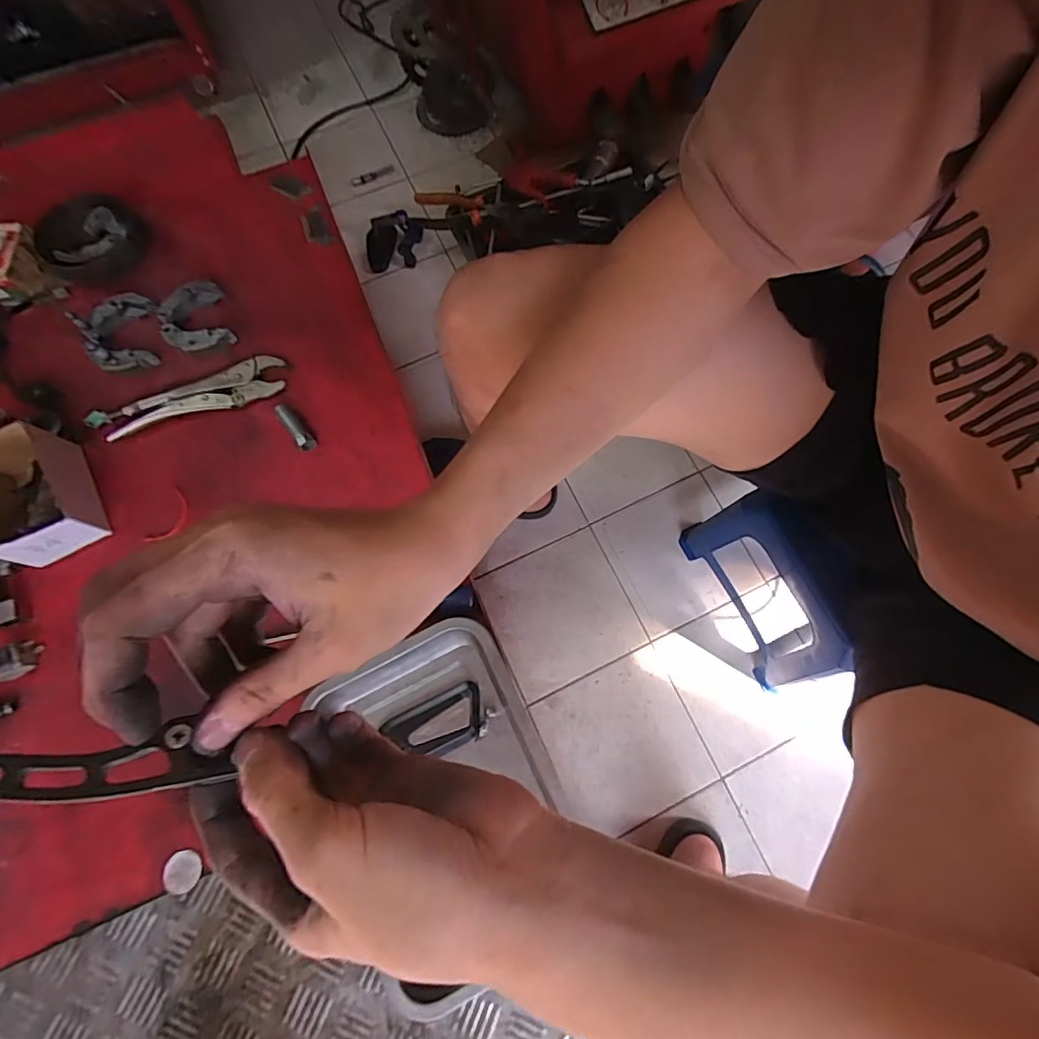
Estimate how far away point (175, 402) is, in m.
0.678
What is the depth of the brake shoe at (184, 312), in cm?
71.9
